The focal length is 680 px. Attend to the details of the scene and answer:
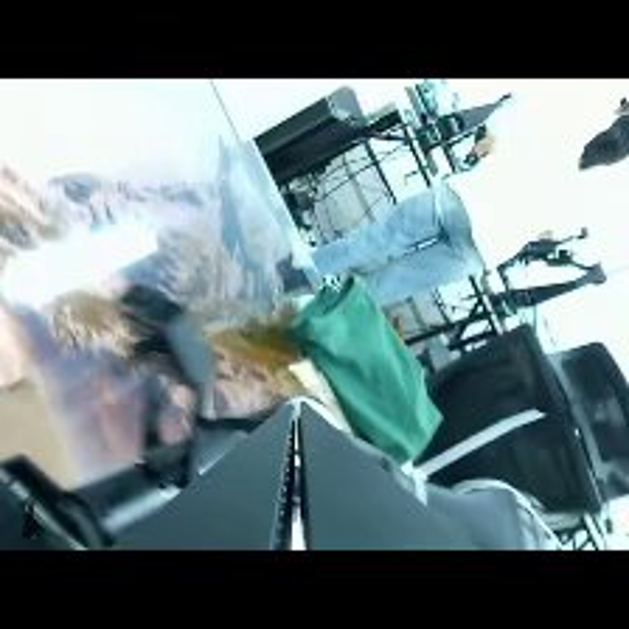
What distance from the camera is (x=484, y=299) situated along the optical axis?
2.629 metres

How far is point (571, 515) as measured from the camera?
161.9 centimetres

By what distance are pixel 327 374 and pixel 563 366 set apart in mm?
871

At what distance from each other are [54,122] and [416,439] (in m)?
0.739

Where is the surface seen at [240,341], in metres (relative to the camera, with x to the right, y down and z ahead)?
(-0.073, 0.022, 0.929)

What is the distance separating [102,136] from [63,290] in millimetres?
243

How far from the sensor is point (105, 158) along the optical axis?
80.0cm

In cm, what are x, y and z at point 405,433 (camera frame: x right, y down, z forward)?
(18.8, 18.1, 112.6)

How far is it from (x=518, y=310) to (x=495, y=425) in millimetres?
1078

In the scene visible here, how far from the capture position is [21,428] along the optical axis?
22.31 inches

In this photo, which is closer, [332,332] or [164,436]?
[164,436]

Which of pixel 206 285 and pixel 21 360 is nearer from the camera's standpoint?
pixel 21 360

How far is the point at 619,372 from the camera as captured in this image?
1637 mm

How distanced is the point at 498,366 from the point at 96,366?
127.2cm

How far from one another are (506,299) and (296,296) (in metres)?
1.752

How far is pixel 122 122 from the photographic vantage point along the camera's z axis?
0.859 m

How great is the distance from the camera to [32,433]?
1.888 ft

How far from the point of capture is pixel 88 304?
0.691 meters

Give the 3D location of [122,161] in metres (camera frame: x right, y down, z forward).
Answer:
(-0.210, -0.202, 0.828)

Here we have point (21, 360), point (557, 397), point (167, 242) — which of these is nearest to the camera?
point (21, 360)

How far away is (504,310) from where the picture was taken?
2.652 meters

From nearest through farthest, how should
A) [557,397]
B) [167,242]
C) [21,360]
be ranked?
1. [21,360]
2. [167,242]
3. [557,397]

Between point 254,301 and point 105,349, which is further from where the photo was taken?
point 254,301
